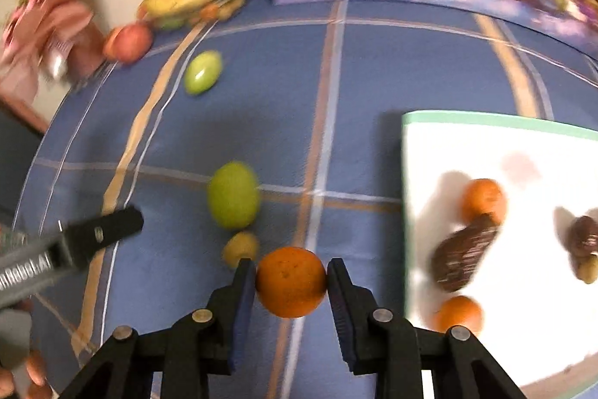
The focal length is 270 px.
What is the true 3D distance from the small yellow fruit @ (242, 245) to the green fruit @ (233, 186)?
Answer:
approximately 41 millimeters
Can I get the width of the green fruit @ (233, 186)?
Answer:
approximately 37 millimeters
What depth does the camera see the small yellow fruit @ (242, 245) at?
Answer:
approximately 180 millimeters
